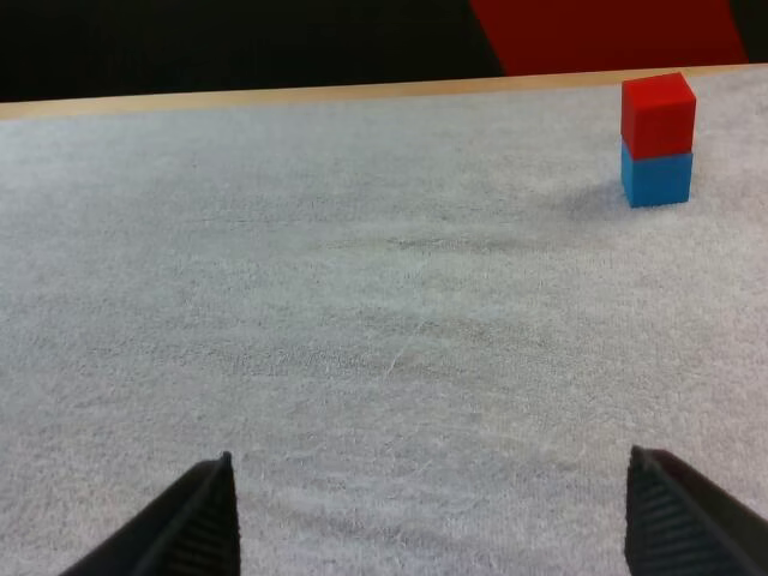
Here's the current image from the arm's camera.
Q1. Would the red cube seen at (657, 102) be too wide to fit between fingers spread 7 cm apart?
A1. no

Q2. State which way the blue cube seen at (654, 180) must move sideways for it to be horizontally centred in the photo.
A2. left

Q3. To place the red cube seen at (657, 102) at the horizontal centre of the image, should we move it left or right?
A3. left

